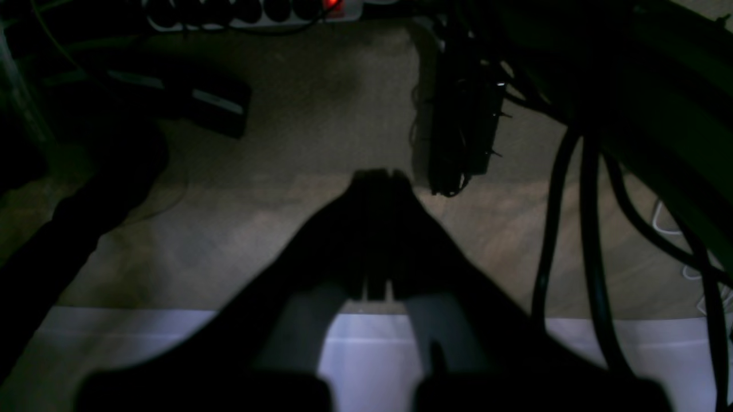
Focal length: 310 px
the surface at (359, 26) depth from viewpoint (millimetres): 566
camera-to-surface at (288, 143) distance (millimetres): 724
farther item, the surface at (689, 214) vs the surface at (298, 95): surface at (298, 95)
lens-to-surface at (386, 105) distance (millimetres): 656
nearest pick (the surface at (192, 153), the surface at (138, 77)): surface at (138, 77)
